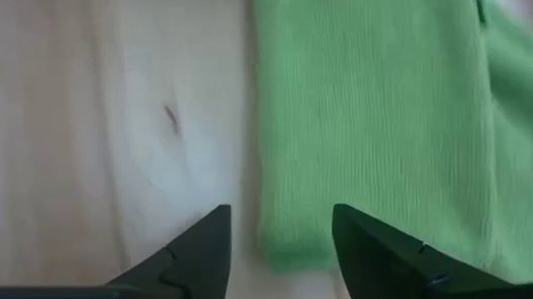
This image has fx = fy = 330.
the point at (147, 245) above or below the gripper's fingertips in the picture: Below.
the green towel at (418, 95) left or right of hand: Right.
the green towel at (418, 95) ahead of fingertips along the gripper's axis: 4.6 centimetres.
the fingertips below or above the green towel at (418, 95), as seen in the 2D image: Below.
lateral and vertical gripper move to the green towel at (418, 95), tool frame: Right: 6.1 centimetres, up: 3.2 centimetres.
